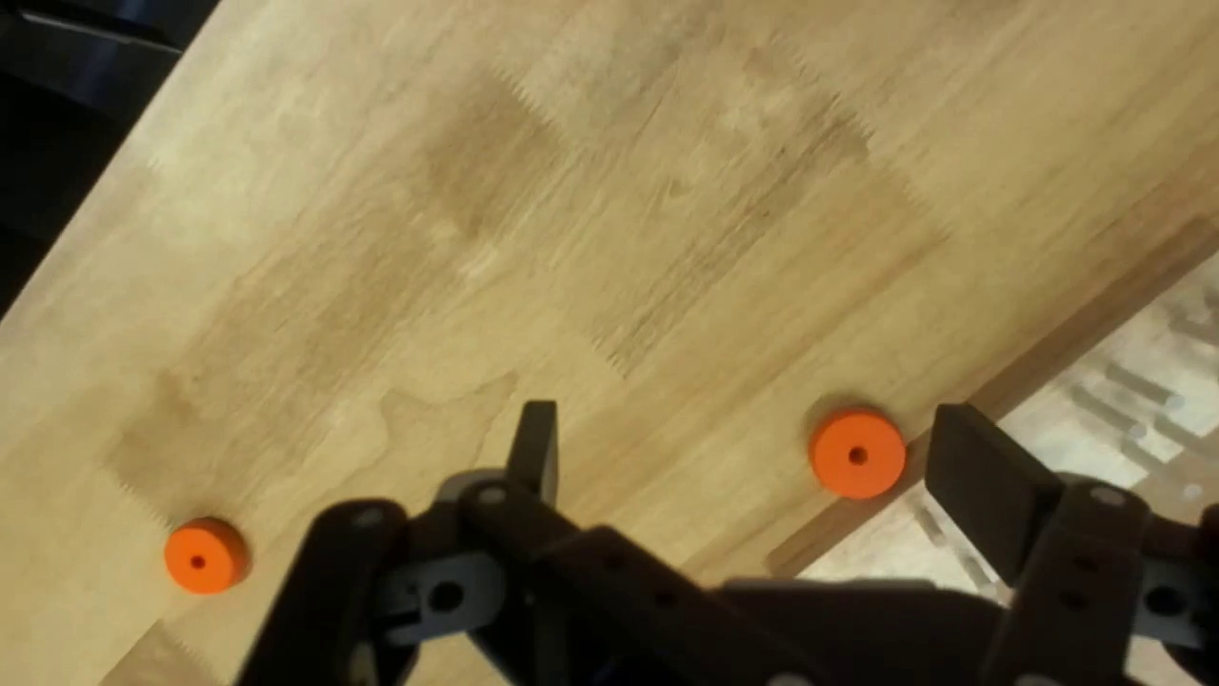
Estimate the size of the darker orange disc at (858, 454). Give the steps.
Actual size ≈ 3.7 cm
Endpoints: (825, 421), (891, 487)
Size in pixels = sqrt((891 - 825)^2 + (487 - 421)^2) = 93 px
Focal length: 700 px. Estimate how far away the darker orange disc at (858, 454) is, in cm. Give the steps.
Depth = focal length * actual size / size in pixels = 700 * 3.7 / 93 = 27.8 cm
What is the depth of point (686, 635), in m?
0.077
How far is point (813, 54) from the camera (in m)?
0.256
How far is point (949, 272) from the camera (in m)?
0.269
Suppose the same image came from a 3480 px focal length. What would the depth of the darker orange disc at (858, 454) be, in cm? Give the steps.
Depth = focal length * actual size / size in pixels = 3480 * 3.7 / 93 = 138.5 cm
